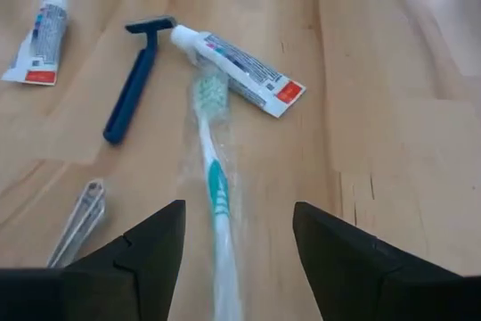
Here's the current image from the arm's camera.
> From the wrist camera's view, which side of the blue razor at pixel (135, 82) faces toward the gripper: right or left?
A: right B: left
A
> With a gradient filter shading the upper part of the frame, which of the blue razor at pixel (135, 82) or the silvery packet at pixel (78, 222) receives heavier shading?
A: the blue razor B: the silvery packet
A
